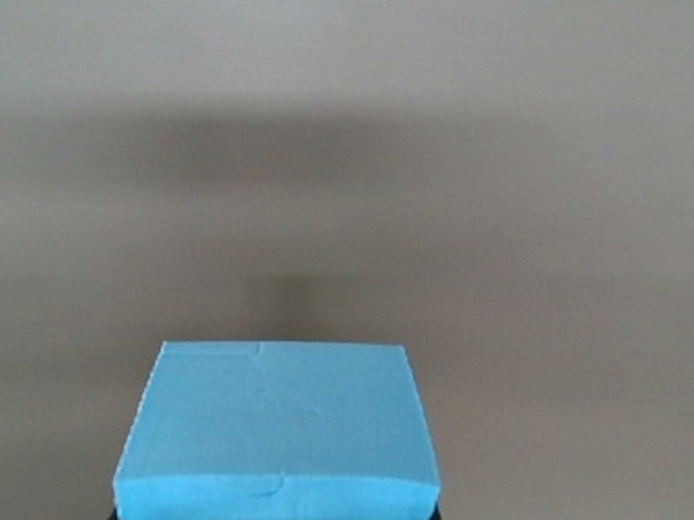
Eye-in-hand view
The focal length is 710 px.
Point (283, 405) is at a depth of 15.6 centimetres.
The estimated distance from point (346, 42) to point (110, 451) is 20.5 centimetres.
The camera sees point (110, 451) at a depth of 31.5 centimetres.
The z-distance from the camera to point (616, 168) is 29.6 centimetres.
